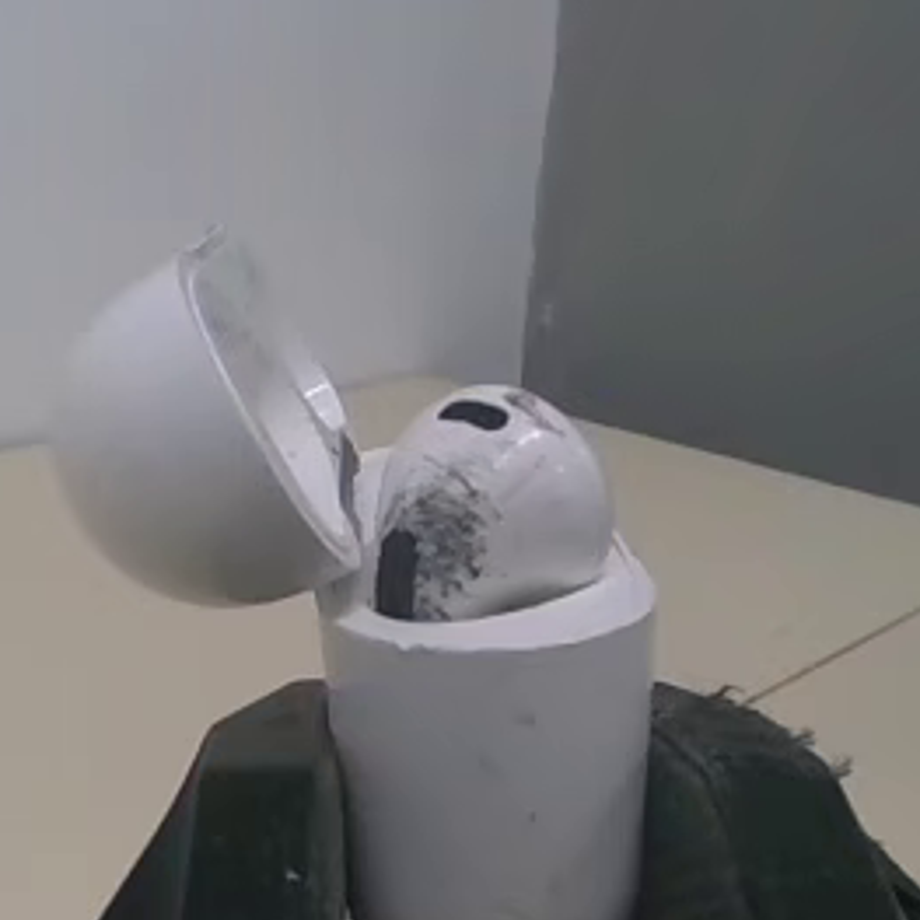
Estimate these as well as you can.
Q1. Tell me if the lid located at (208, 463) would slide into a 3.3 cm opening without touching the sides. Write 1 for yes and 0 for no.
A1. 1

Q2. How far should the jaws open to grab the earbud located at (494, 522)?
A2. About 1.3 cm

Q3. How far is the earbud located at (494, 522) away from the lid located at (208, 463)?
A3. About 1.6 cm

